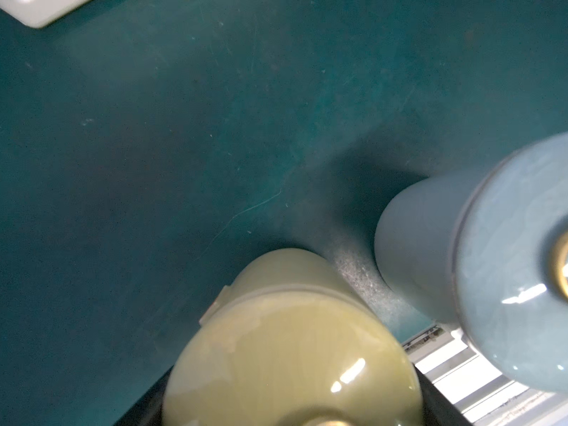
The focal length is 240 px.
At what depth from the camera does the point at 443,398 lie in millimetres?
65

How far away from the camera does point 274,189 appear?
156 mm

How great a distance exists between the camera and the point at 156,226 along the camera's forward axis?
158mm

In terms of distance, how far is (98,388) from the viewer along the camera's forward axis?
160mm

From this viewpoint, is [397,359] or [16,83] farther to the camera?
[16,83]

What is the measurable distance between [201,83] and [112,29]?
0.059 meters

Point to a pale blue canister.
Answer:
[533,265]

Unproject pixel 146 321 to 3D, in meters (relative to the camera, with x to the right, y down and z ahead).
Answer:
(-0.090, 0.067, 0.159)

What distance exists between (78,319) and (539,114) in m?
0.325

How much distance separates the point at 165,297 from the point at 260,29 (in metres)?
0.169

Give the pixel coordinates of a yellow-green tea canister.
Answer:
[290, 354]

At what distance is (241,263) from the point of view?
15.7 centimetres

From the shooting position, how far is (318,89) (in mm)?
154

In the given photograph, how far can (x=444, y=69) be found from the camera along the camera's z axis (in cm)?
15.2

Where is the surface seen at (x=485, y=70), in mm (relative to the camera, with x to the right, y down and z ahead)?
(129, -85, 151)

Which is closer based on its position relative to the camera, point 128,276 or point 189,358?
point 189,358

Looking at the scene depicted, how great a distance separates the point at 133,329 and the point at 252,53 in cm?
18.2

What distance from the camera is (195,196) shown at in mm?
157
